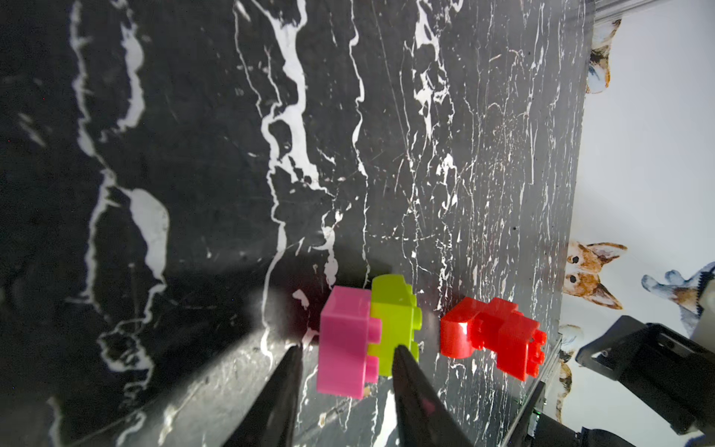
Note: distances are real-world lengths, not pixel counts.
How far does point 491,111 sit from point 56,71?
0.274 m

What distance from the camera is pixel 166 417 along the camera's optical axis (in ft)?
0.282

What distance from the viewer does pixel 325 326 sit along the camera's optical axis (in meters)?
0.099

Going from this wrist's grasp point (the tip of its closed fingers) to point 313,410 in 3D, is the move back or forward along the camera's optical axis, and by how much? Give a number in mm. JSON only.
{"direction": "forward", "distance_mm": 34}

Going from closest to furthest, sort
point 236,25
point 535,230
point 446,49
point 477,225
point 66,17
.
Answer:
1. point 66,17
2. point 236,25
3. point 446,49
4. point 477,225
5. point 535,230

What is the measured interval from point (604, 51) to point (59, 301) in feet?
3.000

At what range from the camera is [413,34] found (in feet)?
0.490

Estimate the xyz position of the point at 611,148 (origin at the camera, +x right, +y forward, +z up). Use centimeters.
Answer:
(60.4, 57.3, 15.0)

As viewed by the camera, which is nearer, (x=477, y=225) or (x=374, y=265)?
(x=374, y=265)

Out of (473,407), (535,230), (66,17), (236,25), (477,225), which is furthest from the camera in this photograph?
(535,230)

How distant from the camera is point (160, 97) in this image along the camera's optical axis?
0.076 metres

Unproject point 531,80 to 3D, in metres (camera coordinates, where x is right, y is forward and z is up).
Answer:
(0.220, 0.299, 0.155)

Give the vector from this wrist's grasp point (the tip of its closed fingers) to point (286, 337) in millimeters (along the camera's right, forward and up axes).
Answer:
(-29, 19, 0)

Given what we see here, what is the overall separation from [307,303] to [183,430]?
6.0cm

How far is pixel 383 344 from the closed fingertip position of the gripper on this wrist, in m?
0.022

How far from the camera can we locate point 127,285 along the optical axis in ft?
0.248

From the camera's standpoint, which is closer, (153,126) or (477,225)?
(153,126)

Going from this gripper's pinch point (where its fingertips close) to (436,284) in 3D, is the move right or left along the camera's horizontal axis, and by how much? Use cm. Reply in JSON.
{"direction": "right", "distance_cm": 7.0}

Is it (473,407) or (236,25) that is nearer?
(236,25)

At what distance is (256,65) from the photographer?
93mm

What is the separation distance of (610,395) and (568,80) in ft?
2.318

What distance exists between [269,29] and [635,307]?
2.832 feet

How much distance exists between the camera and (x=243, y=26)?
0.292ft

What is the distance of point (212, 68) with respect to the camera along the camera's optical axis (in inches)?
3.31

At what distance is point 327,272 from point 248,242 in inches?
1.69

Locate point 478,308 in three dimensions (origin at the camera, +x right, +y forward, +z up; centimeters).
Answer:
(11.4, 22.0, -7.4)

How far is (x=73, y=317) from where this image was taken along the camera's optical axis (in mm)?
69
